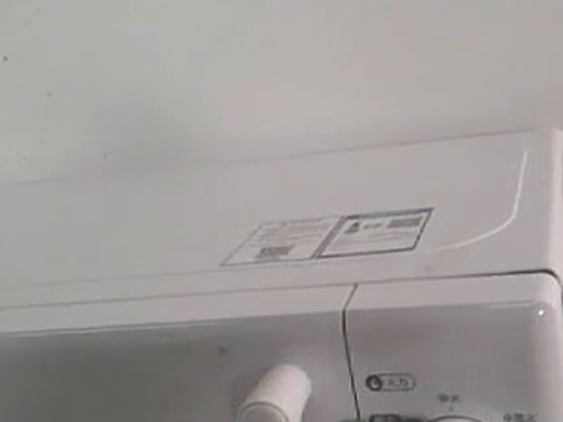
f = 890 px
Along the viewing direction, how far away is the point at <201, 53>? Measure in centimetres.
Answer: 65.2 centimetres
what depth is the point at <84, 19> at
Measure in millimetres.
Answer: 672 millimetres
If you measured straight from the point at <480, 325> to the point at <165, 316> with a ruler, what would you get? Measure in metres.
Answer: 0.128 metres
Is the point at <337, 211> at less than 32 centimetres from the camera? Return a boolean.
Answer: false
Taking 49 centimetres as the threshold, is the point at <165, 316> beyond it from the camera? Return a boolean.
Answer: false
